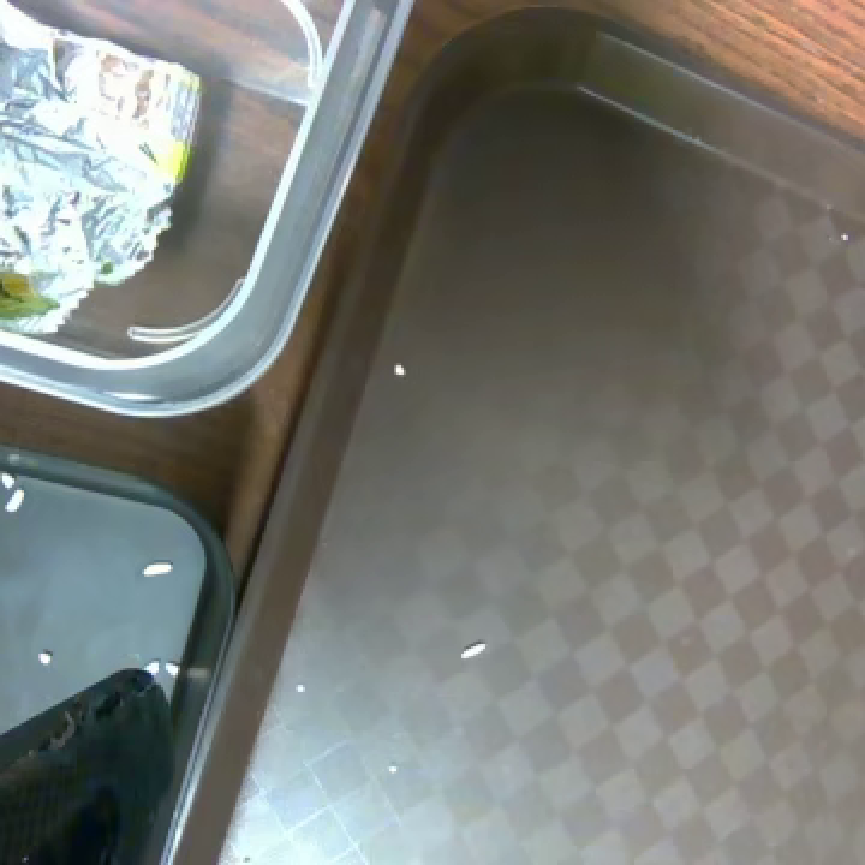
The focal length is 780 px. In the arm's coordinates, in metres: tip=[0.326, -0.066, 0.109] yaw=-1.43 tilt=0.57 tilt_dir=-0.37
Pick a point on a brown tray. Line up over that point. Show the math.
Brown tray: pixel (762, 436)
Spot straight below the gripper: (390, 576)
Error right in the image ≈ 0.112 m
Error up in the image ≈ 0.039 m
Image right, in the arm's axes = (cos(yaw), sin(yaw)) = (cos(-1.43), sin(-1.43)) = (0.140, -0.990)
Image up, in the arm's axes = (-sin(yaw), cos(yaw)) = (0.990, 0.140)
Move = error right · image right + error up · image up = 0.112 · (0.140, -0.990) + 0.039 · (0.990, 0.140) = (0.054, -0.105) m
Target = tip + move = (0.326, -0.066) + (0.054, -0.105) = (0.380, -0.171) m
Distance to move = √(0.054² + (-0.105)²) = 0.118 m
Lined up before moving (within 0.02 m)? 0.118 ≥ 0.02, so no
